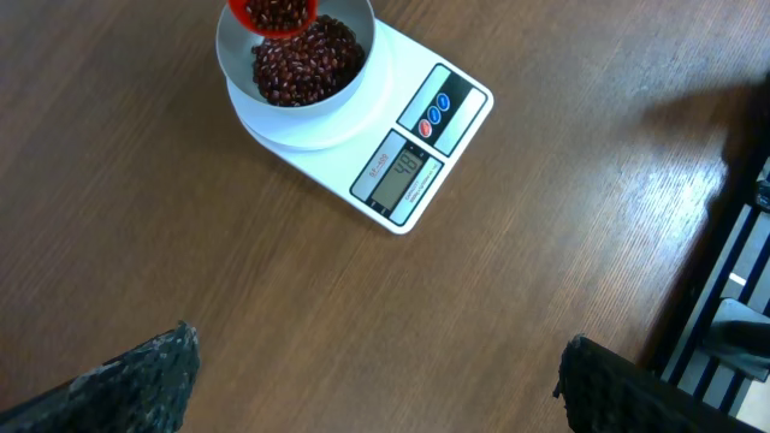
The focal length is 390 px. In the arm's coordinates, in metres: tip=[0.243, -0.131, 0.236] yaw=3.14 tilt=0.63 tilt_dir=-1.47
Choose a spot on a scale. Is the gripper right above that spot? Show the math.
Scale: pixel (378, 149)
Spot straight below the gripper: (406, 303)
Error right in the picture ≈ -0.022 m
Error up in the picture ≈ 0.131 m
Picture right, in the arm's axes = (cos(yaw), sin(yaw)) = (cos(3.14), sin(3.14)) = (-1.000, 0.002)
Picture up, in the arm's axes = (-sin(yaw), cos(yaw)) = (-0.002, -1.000)
Move = error right × picture right + error up × picture up = -0.022 × (-1.000, 0.002) + 0.131 × (-0.002, -1.000) = (0.022, -0.131) m
Goal = tip + move = (0.243, -0.131) + (0.022, -0.131) = (0.265, -0.262) m
Distance to move = √(0.022² + (-0.131)²) = 0.133 m
Lined up (within 0.02 m)? 0.133 ≥ 0.02, so no
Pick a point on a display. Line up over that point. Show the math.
Display: pixel (404, 168)
Spot straight below the gripper: (406, 303)
Error right in the picture ≈ 0.000 m
Error up in the picture ≈ 0.114 m
Picture right, in the arm's axes = (cos(yaw), sin(yaw)) = (cos(3.14), sin(3.14)) = (-1.000, 0.002)
Picture up, in the arm's axes = (-sin(yaw), cos(yaw)) = (-0.002, -1.000)
Move = error right × picture right + error up × picture up = 0.000 × (-1.000, 0.002) + 0.114 × (-0.002, -1.000) = (0.000, -0.114) m
Goal = tip + move = (0.243, -0.131) + (0.000, -0.114) = (0.243, -0.245) m
Distance to move = √(0.000² + (-0.114)²) = 0.114 m
Lined up already (within 0.02 m)? 0.114 ≥ 0.02, so no
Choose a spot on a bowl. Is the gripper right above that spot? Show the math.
Bowl: pixel (231, 43)
Spot straight below the gripper: (406, 303)
Error right in the picture ≈ -0.134 m
Error up in the picture ≈ 0.202 m
Picture right, in the arm's axes = (cos(yaw), sin(yaw)) = (cos(3.14), sin(3.14)) = (-1.000, 0.002)
Picture up, in the arm's axes = (-sin(yaw), cos(yaw)) = (-0.002, -1.000)
Move = error right × picture right + error up × picture up = -0.134 × (-1.000, 0.002) + 0.202 × (-0.002, -1.000) = (0.134, -0.202) m
Goal = tip + move = (0.243, -0.131) + (0.134, -0.202) = (0.377, -0.333) m
Distance to move = √(0.134² + (-0.202)²) = 0.242 m
Lined up (within 0.02 m)? 0.242 ≥ 0.02, so no
